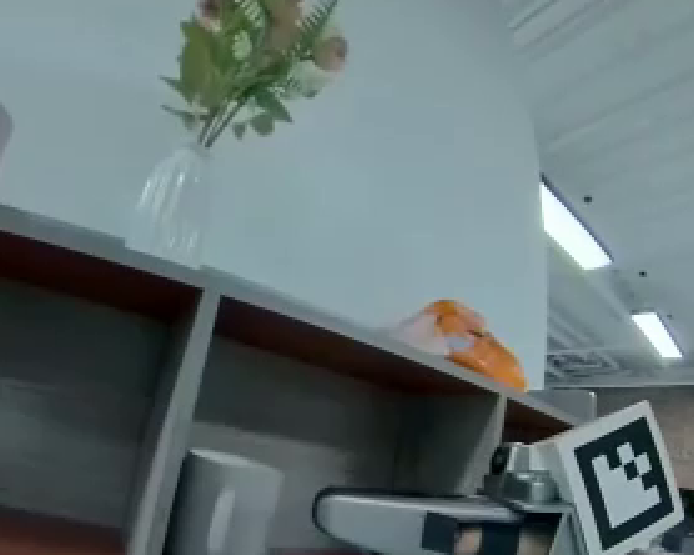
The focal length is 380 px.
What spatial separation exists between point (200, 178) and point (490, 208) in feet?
1.795

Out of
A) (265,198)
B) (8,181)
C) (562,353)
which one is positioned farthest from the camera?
(562,353)

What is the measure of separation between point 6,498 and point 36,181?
306 millimetres

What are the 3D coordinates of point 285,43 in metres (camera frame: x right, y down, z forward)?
(-0.041, -0.197, 0.305)

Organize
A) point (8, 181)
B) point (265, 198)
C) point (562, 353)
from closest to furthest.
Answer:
point (8, 181) → point (265, 198) → point (562, 353)

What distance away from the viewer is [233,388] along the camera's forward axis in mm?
351

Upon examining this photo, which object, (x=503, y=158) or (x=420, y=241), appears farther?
(x=503, y=158)

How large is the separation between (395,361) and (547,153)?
2.222 m

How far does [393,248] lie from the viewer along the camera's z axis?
0.526 m

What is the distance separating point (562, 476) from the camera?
0.167m

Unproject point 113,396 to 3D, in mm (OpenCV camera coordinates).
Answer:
(-205, 100, 278)

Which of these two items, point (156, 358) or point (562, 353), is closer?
point (156, 358)

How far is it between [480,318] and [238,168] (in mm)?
326

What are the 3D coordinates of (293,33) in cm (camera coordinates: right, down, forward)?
(-3.4, -20.6, 30.5)

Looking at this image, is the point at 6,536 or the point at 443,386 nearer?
the point at 6,536

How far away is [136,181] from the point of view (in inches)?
13.71

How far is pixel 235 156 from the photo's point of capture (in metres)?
0.423

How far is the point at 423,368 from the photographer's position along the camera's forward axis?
340mm

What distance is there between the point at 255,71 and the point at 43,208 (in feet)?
0.757

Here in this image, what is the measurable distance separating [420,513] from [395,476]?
0.295 metres

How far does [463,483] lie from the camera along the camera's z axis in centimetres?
36.6

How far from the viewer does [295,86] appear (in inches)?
13.30

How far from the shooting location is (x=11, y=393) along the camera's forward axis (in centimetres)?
22.6
